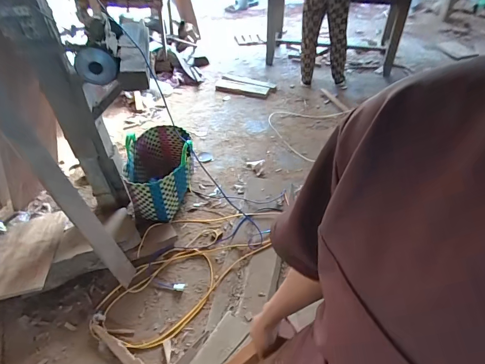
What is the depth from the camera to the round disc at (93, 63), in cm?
118.9
